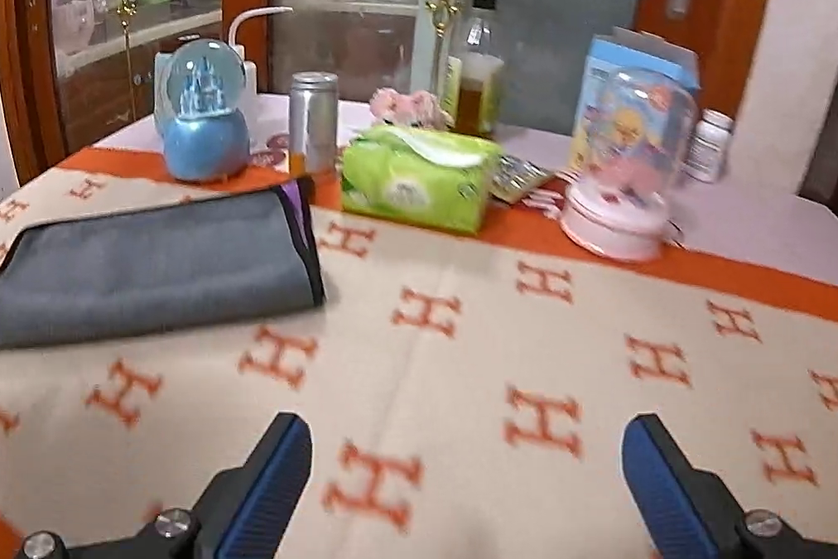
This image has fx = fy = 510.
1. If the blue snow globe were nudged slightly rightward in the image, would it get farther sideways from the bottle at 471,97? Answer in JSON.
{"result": "no"}
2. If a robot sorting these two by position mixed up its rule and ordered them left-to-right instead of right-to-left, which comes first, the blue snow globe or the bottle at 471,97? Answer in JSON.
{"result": "the blue snow globe"}
